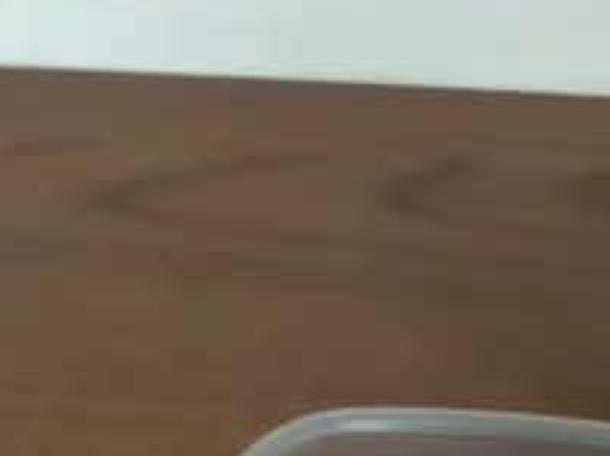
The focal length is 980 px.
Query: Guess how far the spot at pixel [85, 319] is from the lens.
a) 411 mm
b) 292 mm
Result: a)
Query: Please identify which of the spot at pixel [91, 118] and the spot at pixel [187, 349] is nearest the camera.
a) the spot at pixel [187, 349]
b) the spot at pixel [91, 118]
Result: a)
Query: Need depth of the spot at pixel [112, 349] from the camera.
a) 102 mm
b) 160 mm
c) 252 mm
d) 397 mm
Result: d)
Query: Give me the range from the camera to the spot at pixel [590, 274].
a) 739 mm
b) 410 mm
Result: b)
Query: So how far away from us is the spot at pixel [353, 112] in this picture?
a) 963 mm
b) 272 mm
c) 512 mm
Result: c)
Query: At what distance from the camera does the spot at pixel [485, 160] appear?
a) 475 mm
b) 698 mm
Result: a)
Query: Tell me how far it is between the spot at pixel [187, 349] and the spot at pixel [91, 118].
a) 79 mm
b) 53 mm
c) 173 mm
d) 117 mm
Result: c)
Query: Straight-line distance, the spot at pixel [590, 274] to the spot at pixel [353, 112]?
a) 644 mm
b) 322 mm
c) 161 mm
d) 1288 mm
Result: c)
